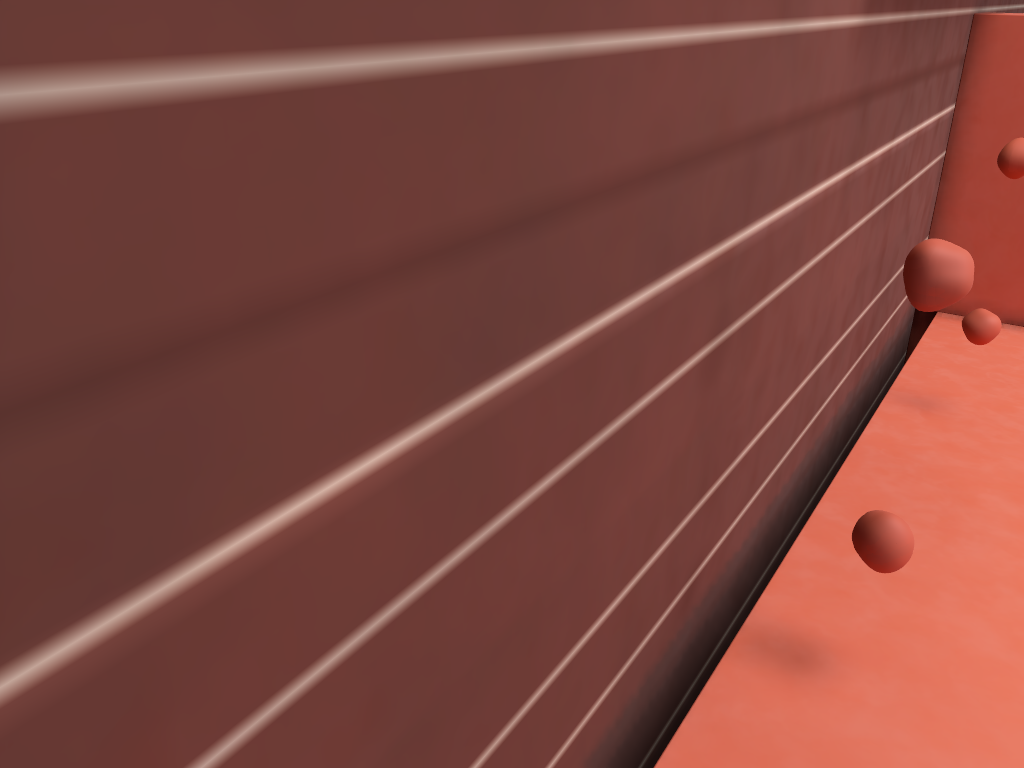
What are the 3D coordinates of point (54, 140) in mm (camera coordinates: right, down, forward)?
(-111, -59, 222)

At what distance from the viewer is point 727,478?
2.720 feet

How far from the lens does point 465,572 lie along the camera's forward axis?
448 mm

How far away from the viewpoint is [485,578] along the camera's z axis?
0.468m

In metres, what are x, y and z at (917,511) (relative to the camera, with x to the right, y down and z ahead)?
(0.451, 0.142, 1.020)

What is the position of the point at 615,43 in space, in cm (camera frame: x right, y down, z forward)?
(5.1, -16.9, 45.6)

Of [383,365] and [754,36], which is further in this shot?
[754,36]

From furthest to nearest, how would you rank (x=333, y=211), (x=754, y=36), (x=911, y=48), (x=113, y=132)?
(x=911, y=48)
(x=754, y=36)
(x=333, y=211)
(x=113, y=132)

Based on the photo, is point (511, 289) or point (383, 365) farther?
point (511, 289)

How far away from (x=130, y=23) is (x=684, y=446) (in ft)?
1.768

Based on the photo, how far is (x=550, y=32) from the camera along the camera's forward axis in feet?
1.319

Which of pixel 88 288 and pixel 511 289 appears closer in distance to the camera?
pixel 88 288

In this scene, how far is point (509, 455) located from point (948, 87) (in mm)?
1286

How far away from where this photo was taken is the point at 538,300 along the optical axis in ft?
1.471

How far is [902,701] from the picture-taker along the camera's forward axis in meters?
0.747

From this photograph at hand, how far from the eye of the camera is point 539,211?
42.9 centimetres

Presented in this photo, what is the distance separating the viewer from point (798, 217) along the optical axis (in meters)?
0.834

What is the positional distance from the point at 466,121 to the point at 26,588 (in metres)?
0.228

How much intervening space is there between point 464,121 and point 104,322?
0.172m

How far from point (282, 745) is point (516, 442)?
0.588ft

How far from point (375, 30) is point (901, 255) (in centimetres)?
127.9

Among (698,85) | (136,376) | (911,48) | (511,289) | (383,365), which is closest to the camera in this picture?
(136,376)

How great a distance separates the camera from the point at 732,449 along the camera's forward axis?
2.694ft
